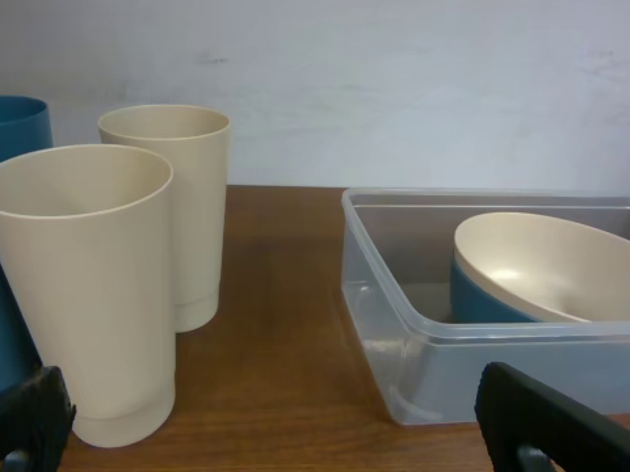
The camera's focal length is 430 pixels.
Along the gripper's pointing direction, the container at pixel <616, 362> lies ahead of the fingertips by 0.13 meters.
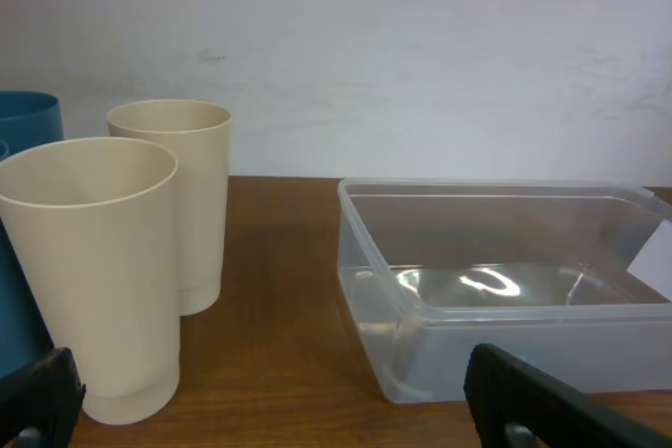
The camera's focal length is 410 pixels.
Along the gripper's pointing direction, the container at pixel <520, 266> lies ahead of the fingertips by 0.31 meters.
